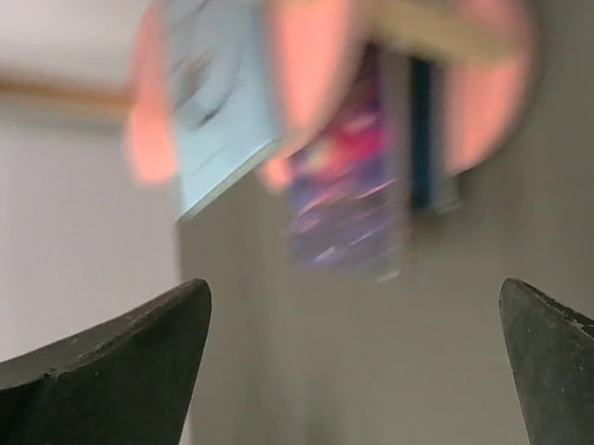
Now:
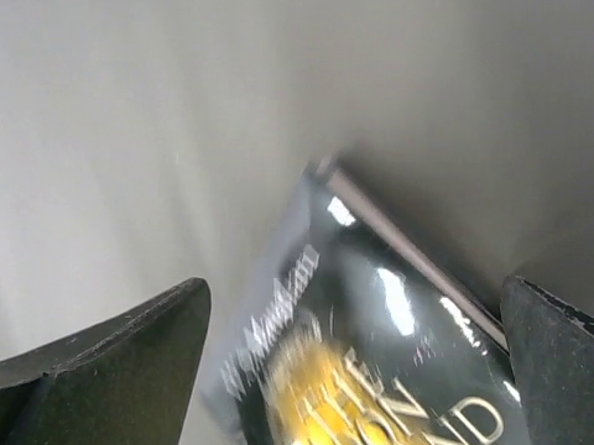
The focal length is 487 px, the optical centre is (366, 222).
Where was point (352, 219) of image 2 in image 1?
hidden
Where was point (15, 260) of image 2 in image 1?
[309, 394]
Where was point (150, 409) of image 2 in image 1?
on the gripper
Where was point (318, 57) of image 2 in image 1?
hidden
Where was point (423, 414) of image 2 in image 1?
out of view
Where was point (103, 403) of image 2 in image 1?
on the gripper
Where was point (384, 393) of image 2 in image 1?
out of view
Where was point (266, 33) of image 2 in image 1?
hidden
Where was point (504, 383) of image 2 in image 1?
out of view
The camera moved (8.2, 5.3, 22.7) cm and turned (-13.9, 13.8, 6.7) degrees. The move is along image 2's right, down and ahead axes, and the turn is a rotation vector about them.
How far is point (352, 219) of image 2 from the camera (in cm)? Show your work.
Match in image 1: hidden, so can't triangulate
Depth by eye ≈ 15.9 cm
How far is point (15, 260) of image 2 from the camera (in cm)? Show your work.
Match in image 1: (309, 394)
Lens distortion: small
Corrected for the turn = (309, 394) rotated by (13.9, -13.8, -6.7) degrees = (205, 287)
Parallax in x = 205 - 15 = 190 px
Pixels from centre = 205 - 366 = -161 px
Depth = (focal length · move right - pixels from centre · move ahead) / parallax = (487 · 8.2 - (-161) · 22.7) / 190 = (3993.4 - (-3654.7)) / 190 = 7648.1 / 190 = 40.3 cm
